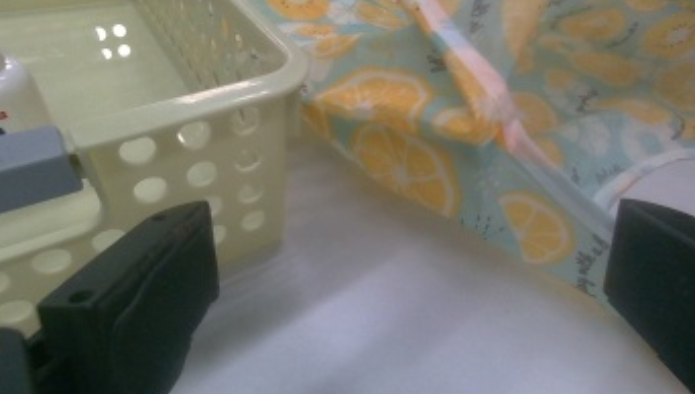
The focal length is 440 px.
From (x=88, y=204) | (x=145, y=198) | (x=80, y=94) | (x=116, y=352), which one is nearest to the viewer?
(x=116, y=352)

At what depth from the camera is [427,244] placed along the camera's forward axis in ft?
0.644

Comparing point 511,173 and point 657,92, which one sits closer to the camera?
point 511,173

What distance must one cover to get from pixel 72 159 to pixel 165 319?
52 millimetres

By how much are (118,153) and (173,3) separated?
6.22 inches

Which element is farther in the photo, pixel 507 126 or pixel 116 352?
pixel 507 126

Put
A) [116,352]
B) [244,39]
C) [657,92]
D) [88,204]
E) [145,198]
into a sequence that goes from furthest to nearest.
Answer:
[657,92], [88,204], [244,39], [145,198], [116,352]

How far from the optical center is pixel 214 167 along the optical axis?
0.138 metres

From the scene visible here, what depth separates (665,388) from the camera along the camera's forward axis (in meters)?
0.156

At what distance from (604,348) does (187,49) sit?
0.239 metres

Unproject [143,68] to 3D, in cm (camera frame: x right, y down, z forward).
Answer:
(-12.4, -7.9, 27.3)

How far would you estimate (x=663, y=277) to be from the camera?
0.069 meters

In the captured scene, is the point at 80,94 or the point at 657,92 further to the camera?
the point at 657,92

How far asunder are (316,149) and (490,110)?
0.119m

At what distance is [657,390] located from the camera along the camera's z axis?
0.155 metres

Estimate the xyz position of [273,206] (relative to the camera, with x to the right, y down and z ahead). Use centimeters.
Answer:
(-2.8, 0.3, 16.8)

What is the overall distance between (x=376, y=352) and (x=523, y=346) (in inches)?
2.23

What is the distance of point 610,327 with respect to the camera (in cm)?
17.1

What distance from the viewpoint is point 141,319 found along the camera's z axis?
66 millimetres

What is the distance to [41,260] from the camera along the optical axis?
0.413 feet

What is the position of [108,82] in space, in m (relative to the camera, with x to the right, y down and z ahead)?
(-0.139, -0.067, 0.262)

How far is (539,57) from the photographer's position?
0.320 m

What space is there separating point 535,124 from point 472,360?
0.157m
